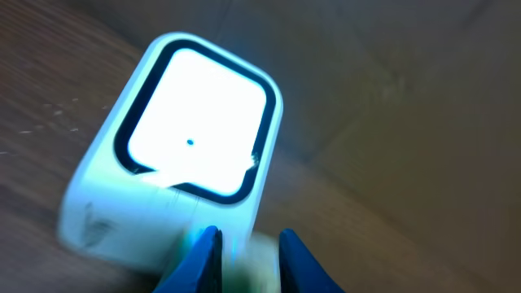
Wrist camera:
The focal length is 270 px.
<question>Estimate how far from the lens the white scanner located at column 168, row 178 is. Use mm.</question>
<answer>127mm from the camera.</answer>
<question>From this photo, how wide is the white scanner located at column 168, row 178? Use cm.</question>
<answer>roughly 8.7cm</answer>
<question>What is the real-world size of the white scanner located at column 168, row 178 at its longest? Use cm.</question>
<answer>close to 14.0cm</answer>
